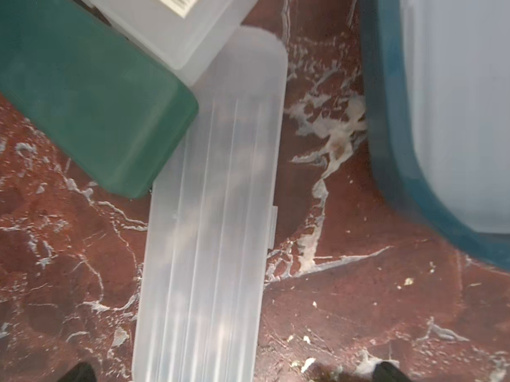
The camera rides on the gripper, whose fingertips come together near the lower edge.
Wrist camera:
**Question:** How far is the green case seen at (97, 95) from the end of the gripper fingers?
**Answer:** approximately 148 mm

